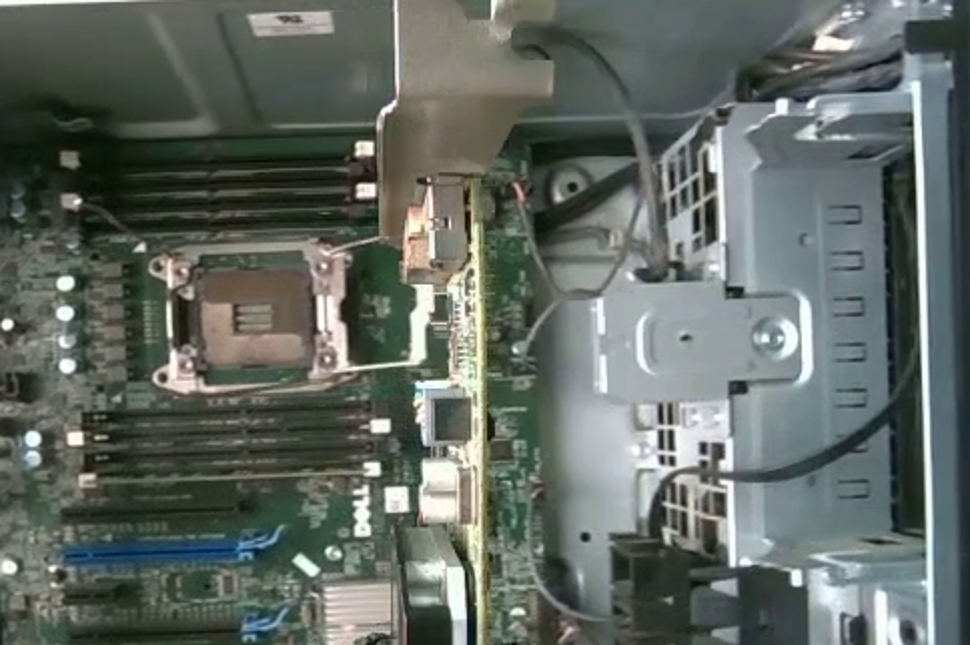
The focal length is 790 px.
**Question:** the CPU socket, width
(a) 9 cm
(b) 6 cm
(c) 4 cm
**Answer:** (a)

**Question:** From where this photo was taken, how far away is the CPU socket?
(a) 40 cm
(b) 27 cm
**Answer:** (a)

**Question:** depth of the motherboard
(a) 150 cm
(b) 21 cm
(c) 40 cm
(d) 77 cm
**Answer:** (c)

